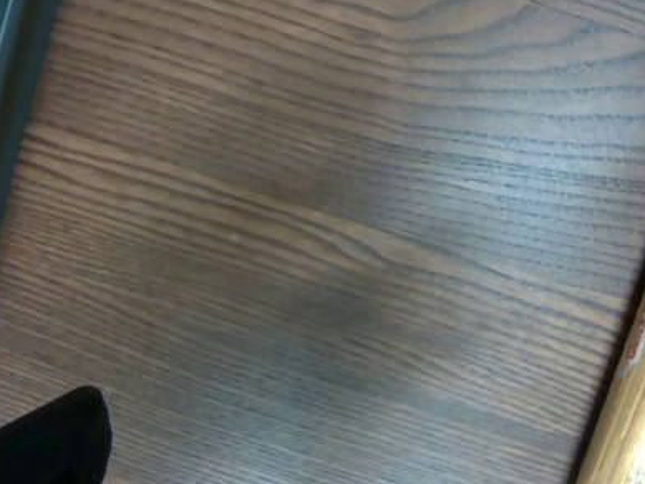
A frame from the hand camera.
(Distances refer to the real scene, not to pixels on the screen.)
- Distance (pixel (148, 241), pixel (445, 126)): 155 millimetres
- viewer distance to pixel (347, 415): 271 millimetres
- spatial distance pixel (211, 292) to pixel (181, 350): 33 millimetres
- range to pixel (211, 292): 274 millimetres
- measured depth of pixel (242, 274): 271 millimetres
